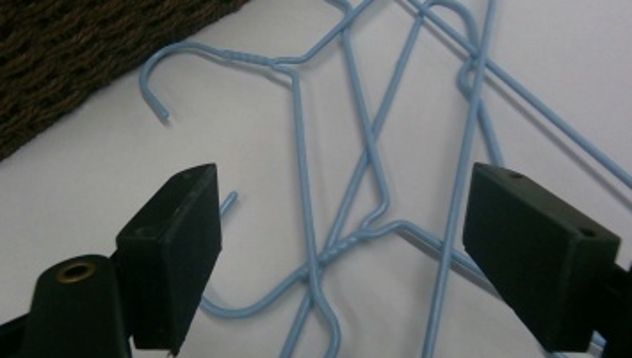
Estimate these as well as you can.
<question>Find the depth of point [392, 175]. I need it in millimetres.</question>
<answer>about 201 millimetres</answer>
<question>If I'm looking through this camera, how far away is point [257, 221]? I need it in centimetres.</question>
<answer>about 19.5 centimetres</answer>
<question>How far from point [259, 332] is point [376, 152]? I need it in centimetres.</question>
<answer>about 10.5 centimetres</answer>
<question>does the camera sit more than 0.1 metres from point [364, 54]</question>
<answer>yep</answer>
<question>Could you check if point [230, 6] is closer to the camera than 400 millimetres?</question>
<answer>yep</answer>
